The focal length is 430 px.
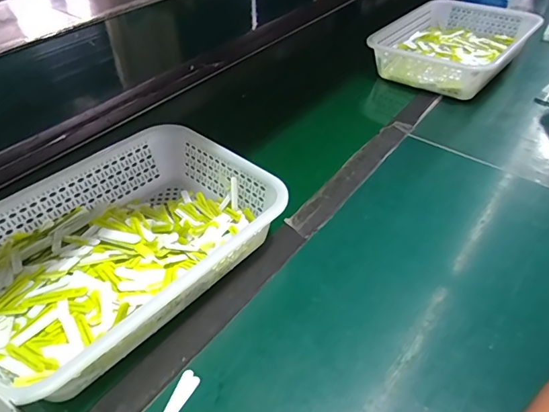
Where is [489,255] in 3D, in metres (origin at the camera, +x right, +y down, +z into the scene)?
(0.286, 0.065, 0.557)

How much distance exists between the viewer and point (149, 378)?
0.44 meters

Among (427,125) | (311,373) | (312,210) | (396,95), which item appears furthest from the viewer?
(396,95)

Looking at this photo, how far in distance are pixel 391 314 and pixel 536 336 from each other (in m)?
0.16

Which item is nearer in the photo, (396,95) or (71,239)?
(71,239)

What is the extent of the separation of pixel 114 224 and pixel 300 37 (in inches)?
59.09

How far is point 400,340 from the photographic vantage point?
0.46 meters

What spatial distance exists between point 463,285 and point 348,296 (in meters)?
0.14

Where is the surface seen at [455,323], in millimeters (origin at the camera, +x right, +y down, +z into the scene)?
(204, 133, 474)

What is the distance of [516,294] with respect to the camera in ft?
1.68

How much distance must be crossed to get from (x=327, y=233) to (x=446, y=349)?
204 millimetres

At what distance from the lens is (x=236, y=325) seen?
476mm

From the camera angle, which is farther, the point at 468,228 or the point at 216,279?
the point at 468,228

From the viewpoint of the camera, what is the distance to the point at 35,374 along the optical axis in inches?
15.24

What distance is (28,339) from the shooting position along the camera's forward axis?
0.41 metres

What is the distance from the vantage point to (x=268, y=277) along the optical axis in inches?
20.70

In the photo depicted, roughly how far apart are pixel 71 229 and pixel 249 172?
23.5 centimetres

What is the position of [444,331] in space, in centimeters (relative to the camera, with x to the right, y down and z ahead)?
(18.9, 13.9, 46.8)

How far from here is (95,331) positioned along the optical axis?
411 millimetres

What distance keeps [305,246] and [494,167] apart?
36.8 cm

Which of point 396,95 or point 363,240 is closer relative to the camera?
point 363,240

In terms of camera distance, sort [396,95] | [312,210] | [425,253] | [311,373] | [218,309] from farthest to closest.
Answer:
[396,95]
[312,210]
[425,253]
[218,309]
[311,373]

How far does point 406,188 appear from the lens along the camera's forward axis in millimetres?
641
